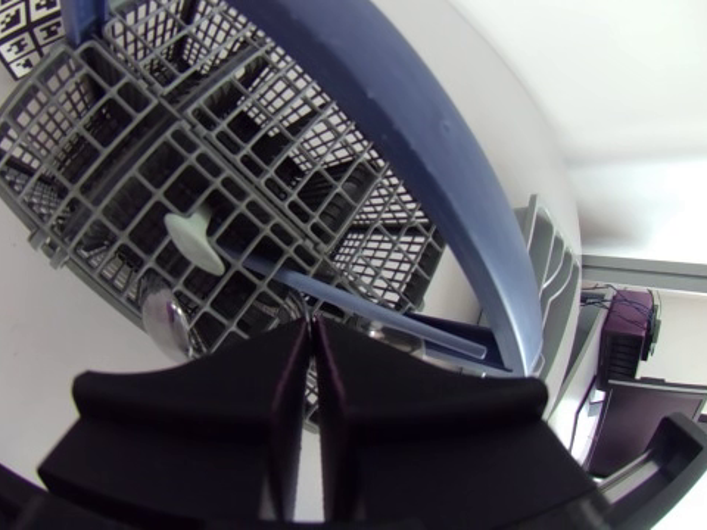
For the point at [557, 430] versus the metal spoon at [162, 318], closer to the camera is the metal spoon at [162, 318].
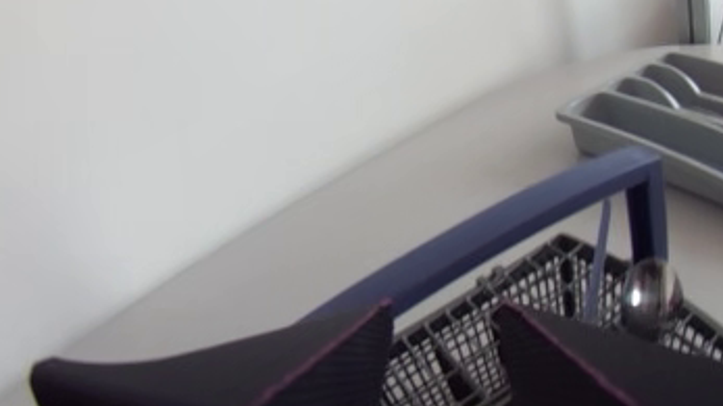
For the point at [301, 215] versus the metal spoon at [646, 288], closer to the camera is the metal spoon at [646, 288].
